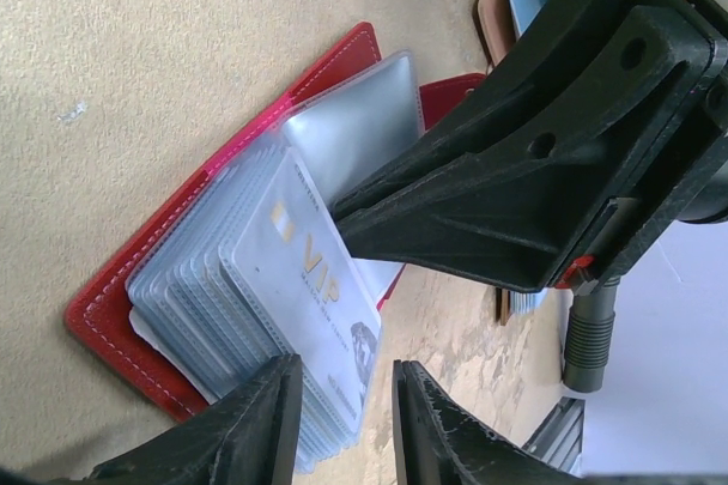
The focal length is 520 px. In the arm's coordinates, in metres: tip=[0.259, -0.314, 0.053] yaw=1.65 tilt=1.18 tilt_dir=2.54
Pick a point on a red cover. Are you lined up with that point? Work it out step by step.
Red cover: pixel (98, 307)
Spot straight below the gripper: (239, 352)
Gap right in the image ≈ -0.052 m
Gap up in the image ≈ 0.018 m
Image right, in the arm's axes = (cos(yaw), sin(yaw)) = (cos(1.65), sin(1.65)) = (-0.079, 0.997)
Image up, in the arm's axes = (-sin(yaw), cos(yaw)) = (-0.997, -0.079)
Move = gap right × image right + gap up × image up = -0.052 × (-0.079, 0.997) + 0.018 × (-0.997, -0.079) = (-0.014, -0.053) m
Goal = tip + move = (0.259, -0.314) + (-0.014, -0.053) = (0.245, -0.367) m
Length of the move = √((-0.014)² + (-0.053)²) = 0.055 m
Lined up (within 0.02 m)? 0.055 ≥ 0.02, so no
